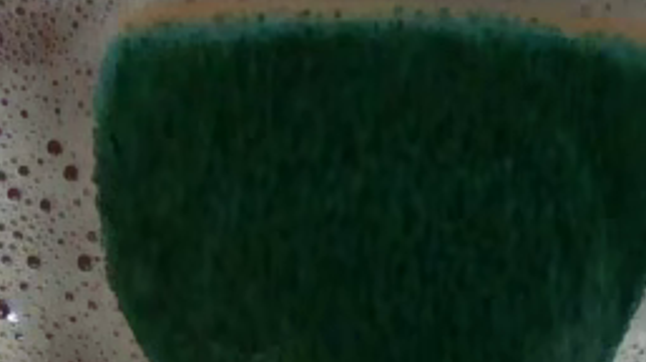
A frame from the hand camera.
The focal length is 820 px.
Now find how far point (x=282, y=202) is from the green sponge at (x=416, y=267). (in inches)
Looks like 0.6 inches.

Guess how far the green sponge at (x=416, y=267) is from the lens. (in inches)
Maybe 3.1 inches.

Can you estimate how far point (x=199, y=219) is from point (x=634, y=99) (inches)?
Estimated: 1.8 inches.

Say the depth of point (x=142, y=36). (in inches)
Roughly 3.5 inches.

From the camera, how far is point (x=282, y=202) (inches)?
Somewhere near 3.2 inches.

